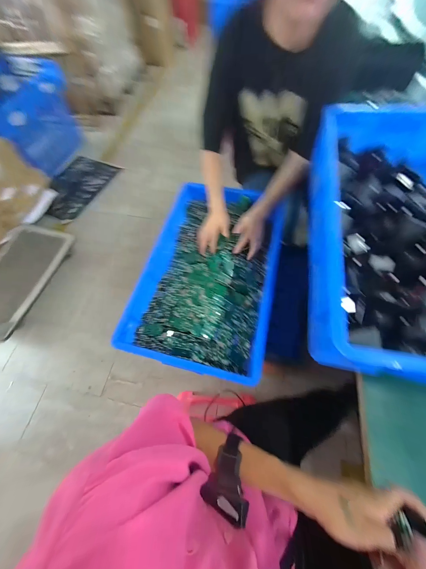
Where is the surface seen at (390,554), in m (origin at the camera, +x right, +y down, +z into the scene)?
(0.212, 0.323, 0.241)

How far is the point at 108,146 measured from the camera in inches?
66.69

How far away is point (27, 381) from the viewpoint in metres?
1.118

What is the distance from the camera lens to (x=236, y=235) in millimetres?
673

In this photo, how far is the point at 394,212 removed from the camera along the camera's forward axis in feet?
1.471

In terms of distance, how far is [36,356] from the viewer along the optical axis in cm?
117.1

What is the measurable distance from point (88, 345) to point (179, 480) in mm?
1189

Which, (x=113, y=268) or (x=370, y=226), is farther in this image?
(x=113, y=268)

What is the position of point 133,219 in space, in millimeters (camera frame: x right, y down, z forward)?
(-678, -553, 1721)

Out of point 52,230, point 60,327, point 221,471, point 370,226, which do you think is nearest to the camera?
point 221,471

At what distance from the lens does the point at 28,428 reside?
1022 mm

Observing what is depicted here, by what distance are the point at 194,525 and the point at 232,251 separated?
2.032 ft

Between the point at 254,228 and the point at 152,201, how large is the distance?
144.7 cm

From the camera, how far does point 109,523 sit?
12.9 centimetres

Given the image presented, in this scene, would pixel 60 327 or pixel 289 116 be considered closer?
pixel 289 116

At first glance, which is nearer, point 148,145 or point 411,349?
point 411,349

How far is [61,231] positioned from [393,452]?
2.038m

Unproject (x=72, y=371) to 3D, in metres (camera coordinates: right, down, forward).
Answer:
(-0.758, 0.467, 1.090)

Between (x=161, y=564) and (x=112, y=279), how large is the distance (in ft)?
5.185

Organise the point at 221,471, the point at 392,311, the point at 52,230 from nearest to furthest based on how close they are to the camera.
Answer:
1. the point at 221,471
2. the point at 392,311
3. the point at 52,230

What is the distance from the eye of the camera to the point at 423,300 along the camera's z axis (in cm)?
32.4

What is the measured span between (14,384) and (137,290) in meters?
1.124

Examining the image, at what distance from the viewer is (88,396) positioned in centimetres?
104.6
